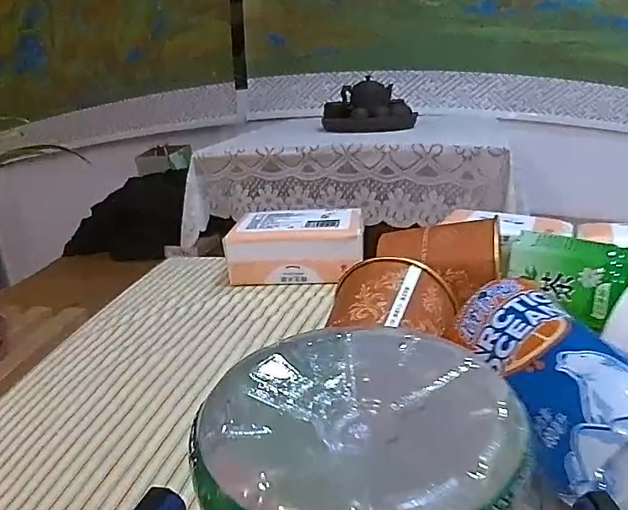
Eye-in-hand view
Operator: Let me know the depth of the spot at pixel [174, 251]. No need to be exact. Don't use digits.
Robot: one hundred forty-five centimetres
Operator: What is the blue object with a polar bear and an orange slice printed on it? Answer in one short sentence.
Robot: It is a blue drink container labelled Arctic Ocean.
Operator: quick check: the spot at pixel [39, 24] or the spot at [584, 391] closer to cam?
Robot: the spot at [584, 391]
Operator: What is the depth value of the cup at [366, 509]? No need to be exact. Don't use digits.
Robot: nine centimetres
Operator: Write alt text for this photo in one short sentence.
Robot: A clear round object is held close to the camera above a striped surface with packages and drink containers, with a lace-covered table behind.
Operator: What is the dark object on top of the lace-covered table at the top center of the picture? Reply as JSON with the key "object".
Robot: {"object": "teapot on a tray"}
Operator: What's the 3D distance the spot at pixel [195, 165] to the spot at pixel [380, 193]? No need to be exact. Don't use digits.
Robot: forty-four centimetres
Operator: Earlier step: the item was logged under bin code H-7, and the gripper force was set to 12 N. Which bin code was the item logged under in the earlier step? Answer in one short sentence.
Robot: The item was logged under bin code H-7.
